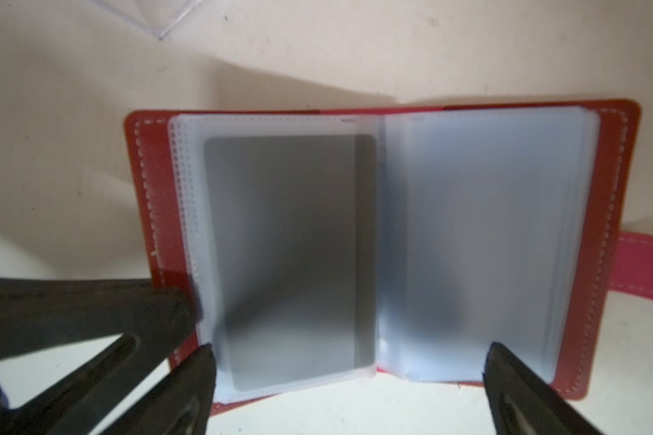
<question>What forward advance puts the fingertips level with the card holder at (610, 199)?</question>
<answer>1.9 centimetres</answer>
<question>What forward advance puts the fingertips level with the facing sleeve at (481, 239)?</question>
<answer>1.7 centimetres</answer>
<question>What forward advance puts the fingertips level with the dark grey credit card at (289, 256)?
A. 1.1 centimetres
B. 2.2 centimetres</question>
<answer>A</answer>
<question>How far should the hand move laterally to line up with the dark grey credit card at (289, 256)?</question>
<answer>1.8 centimetres left</answer>
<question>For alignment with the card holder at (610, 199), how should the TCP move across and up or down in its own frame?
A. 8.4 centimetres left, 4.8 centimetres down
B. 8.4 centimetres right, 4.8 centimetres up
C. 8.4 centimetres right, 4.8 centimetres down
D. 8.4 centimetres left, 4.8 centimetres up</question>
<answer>B</answer>
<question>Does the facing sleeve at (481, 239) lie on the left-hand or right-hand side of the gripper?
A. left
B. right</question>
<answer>B</answer>
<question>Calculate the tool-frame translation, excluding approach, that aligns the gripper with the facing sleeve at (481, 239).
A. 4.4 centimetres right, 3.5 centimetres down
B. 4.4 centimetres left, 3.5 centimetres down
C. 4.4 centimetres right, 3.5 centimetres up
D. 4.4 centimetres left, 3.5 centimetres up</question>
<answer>C</answer>
